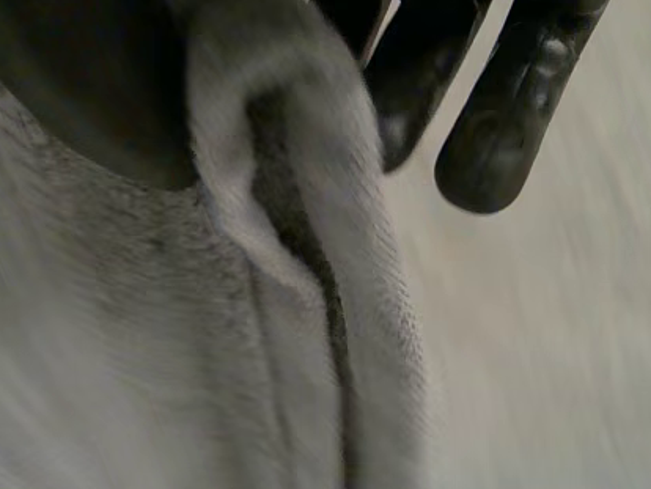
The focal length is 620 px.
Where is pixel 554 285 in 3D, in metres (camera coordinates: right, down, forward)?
(0.213, 0.037, 0.593)

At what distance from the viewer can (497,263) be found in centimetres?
60.3

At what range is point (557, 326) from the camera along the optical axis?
60.1 cm

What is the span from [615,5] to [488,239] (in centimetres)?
23.0

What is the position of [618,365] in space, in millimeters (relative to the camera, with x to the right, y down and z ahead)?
(271, 111, 594)

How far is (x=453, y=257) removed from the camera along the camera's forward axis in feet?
2.011

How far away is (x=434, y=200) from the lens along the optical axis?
1.985 feet

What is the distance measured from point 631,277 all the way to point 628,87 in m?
0.169

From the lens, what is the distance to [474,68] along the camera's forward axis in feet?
1.839

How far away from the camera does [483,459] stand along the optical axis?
2.143 feet

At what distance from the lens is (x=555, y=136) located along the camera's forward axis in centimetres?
56.0

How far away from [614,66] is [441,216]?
19.8cm

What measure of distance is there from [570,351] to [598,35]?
0.289m

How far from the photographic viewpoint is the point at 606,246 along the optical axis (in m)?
0.572

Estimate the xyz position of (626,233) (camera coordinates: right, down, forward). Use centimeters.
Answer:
(26.7, -1.0, 56.4)

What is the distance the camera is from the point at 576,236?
577 millimetres
